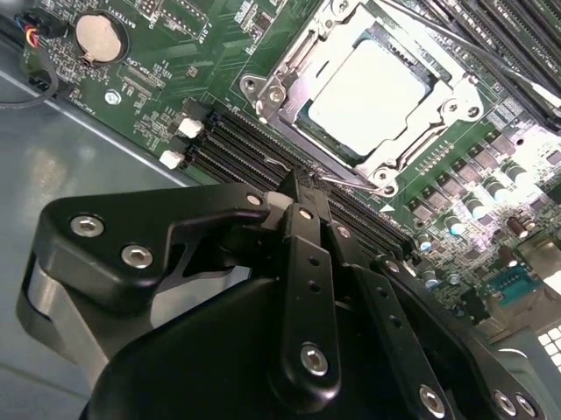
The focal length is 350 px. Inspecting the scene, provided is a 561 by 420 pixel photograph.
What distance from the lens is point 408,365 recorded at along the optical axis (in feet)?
0.232

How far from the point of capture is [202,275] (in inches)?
4.11

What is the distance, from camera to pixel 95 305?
0.068 m

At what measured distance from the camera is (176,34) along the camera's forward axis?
0.513ft

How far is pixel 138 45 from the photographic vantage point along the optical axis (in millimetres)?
159

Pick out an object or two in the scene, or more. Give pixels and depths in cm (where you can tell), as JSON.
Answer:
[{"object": "cpu cover", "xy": [273, 94], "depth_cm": 16.4}, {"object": "thin wire locking lever", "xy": [337, 180]}]

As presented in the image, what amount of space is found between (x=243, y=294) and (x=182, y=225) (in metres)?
0.023

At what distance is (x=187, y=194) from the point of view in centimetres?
9.7

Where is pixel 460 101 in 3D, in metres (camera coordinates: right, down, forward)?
(0.085, -0.050, 0.162)

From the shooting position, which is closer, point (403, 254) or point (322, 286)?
point (322, 286)

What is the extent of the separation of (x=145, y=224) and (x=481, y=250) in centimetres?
20.6

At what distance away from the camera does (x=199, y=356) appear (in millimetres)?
61

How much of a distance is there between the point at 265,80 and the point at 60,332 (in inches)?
5.22

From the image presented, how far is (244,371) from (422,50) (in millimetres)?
152

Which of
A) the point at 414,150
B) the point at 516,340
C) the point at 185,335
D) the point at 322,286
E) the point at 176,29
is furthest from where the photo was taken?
the point at 516,340

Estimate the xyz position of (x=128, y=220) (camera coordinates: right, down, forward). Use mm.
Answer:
(-34, 3, 78)

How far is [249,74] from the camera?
164 mm

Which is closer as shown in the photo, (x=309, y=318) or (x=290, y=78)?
(x=309, y=318)
